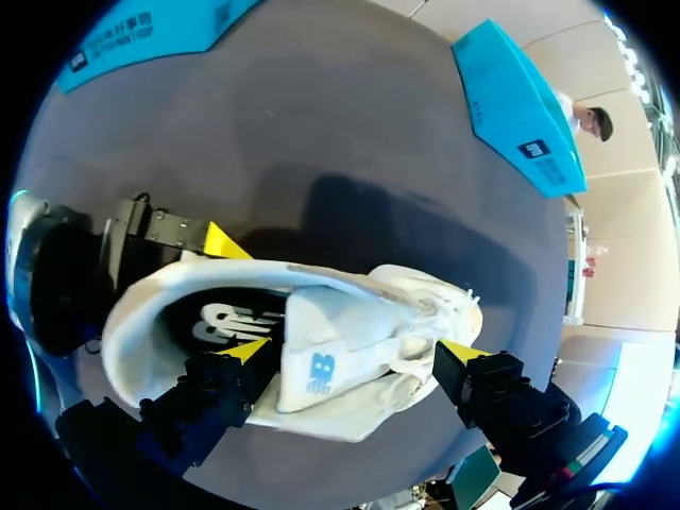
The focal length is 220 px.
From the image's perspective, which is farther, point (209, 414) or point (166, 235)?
point (166, 235)

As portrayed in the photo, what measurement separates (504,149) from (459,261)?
248 millimetres

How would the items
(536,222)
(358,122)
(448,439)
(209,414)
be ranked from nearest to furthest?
1. (209,414)
2. (358,122)
3. (448,439)
4. (536,222)

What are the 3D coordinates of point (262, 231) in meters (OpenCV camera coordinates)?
(-0.076, -0.025, 0.171)

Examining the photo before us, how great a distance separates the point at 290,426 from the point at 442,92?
1.414ft

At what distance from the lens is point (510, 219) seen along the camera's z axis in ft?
1.06

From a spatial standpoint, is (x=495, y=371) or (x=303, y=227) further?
(x=303, y=227)

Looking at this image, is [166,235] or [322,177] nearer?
[166,235]

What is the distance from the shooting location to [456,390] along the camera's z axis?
80 millimetres

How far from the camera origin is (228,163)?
0.16 m

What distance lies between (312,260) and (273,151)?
0.345 feet

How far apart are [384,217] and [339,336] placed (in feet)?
0.47

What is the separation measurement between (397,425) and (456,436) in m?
0.17

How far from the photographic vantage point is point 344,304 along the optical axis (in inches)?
4.09

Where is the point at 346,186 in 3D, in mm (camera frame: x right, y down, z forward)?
(-8, -70, 200)

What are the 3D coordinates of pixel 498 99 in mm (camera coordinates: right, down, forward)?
(227, -256, 229)

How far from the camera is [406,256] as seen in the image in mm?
227

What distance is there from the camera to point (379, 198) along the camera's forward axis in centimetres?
21.4

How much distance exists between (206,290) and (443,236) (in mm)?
241

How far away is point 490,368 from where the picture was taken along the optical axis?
0.07 meters

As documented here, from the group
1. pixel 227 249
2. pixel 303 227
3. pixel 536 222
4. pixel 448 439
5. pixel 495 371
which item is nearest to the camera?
pixel 495 371

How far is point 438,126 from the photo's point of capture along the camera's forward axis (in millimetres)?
253

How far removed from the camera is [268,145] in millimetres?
170
